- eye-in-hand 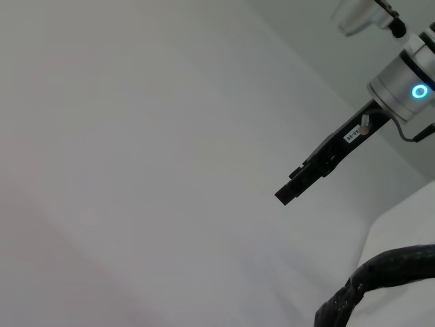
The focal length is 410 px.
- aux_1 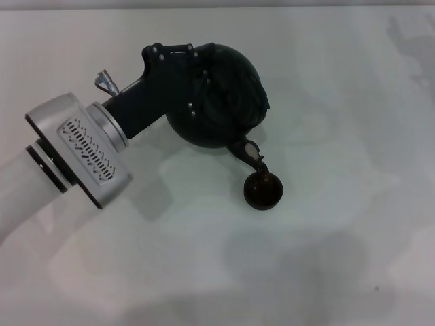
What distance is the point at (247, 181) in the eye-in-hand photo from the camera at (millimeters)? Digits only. 667
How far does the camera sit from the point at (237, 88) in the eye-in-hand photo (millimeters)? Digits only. 779
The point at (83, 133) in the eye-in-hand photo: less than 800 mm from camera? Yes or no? yes
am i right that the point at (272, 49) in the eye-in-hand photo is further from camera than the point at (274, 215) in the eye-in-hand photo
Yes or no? yes
